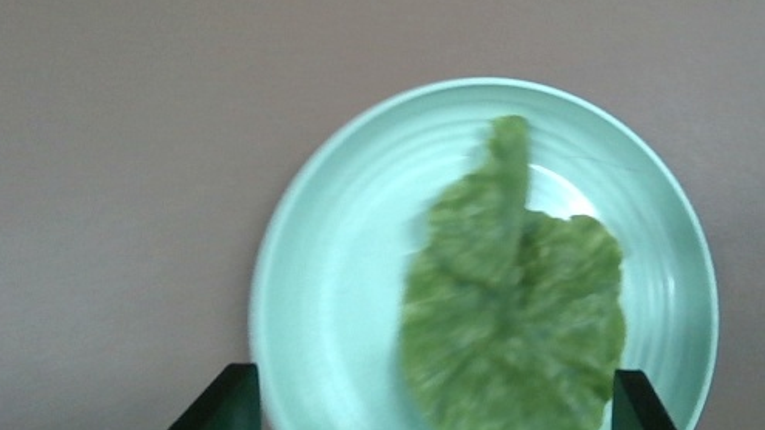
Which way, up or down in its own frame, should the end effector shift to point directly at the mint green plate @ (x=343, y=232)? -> Shift up.
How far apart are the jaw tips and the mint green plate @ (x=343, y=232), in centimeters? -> It measures 11.1 cm.
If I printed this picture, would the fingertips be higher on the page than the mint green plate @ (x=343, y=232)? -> No.
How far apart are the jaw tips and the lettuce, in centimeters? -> It measures 9.8 cm.
